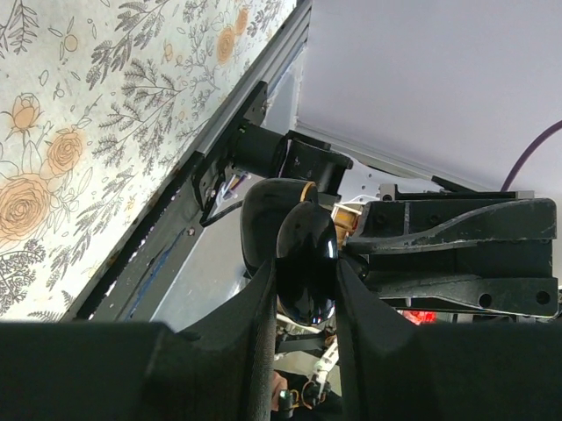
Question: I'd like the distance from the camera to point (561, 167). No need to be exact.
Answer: 70 centimetres

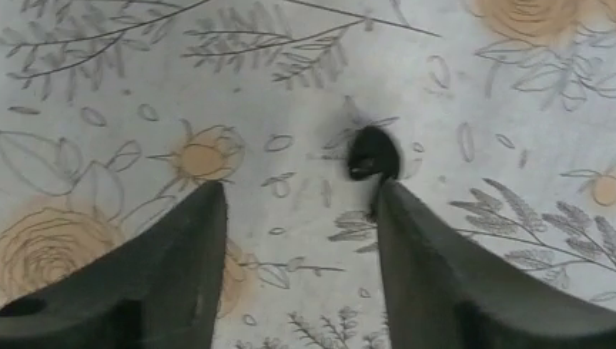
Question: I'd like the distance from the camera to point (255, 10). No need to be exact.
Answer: 18 centimetres

